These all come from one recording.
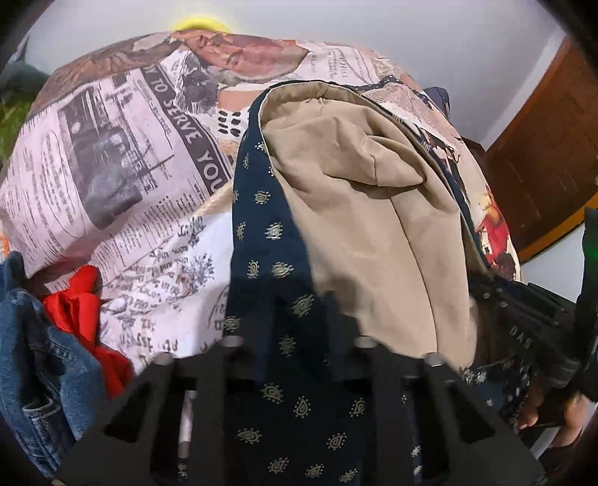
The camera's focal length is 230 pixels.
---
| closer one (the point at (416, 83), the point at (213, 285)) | point at (213, 285) |
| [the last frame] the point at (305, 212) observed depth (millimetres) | 134 |
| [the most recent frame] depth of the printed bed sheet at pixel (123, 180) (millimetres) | 150 |
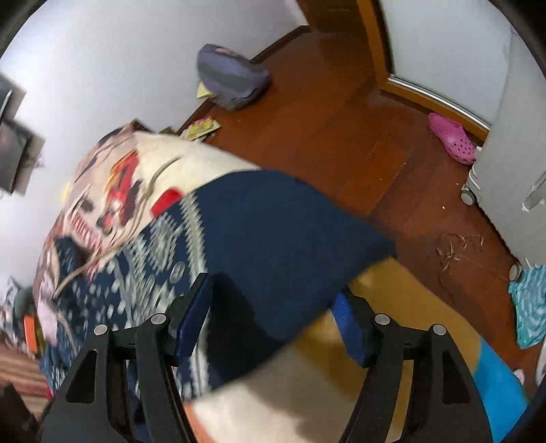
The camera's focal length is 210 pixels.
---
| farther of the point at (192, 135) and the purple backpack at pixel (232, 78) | point at (192, 135) |
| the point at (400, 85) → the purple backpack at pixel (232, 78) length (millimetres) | 838 |
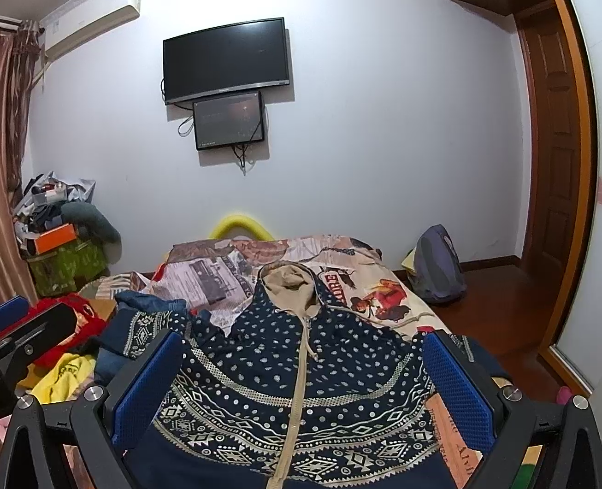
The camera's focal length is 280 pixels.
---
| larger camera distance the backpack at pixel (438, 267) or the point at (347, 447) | backpack at pixel (438, 267) |
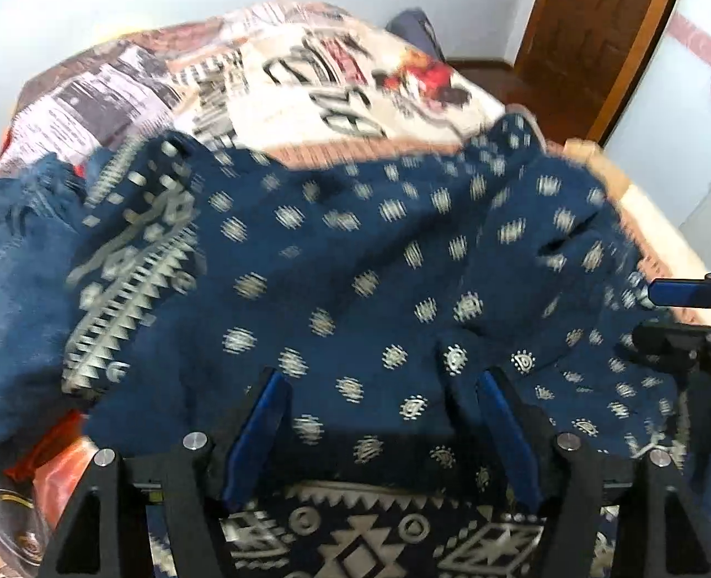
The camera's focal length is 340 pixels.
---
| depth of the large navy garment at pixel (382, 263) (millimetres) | 154 |
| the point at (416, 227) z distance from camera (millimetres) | 159 |
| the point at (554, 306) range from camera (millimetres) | 146 |
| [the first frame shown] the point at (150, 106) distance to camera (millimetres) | 163 |
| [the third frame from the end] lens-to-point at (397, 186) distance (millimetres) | 567 |
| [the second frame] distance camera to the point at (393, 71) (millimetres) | 535 |
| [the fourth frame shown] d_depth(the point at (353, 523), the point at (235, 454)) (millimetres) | 36 |
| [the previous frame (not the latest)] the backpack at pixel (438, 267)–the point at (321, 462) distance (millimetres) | 1486 |
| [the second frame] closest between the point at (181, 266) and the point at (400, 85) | point at (181, 266) |
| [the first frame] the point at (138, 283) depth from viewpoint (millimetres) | 149 |
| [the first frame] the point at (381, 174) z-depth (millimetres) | 154 |
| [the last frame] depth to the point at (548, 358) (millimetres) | 146 |
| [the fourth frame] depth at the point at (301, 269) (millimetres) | 142 |
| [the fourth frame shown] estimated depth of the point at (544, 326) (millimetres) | 147 |
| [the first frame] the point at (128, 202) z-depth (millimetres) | 154 |
